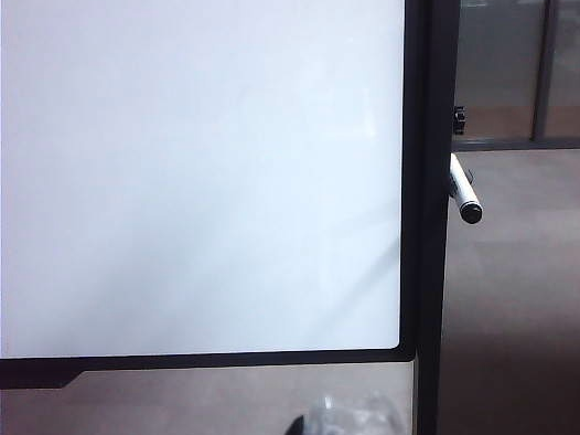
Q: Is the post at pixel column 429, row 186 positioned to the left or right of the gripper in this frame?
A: right
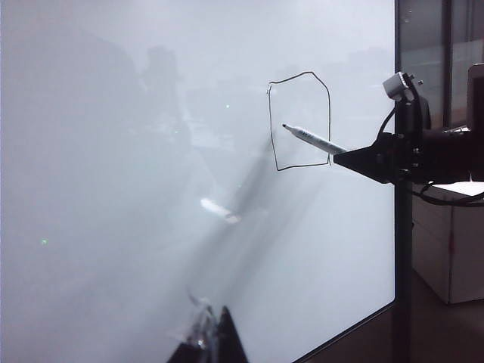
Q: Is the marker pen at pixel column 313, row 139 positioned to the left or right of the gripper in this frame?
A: right
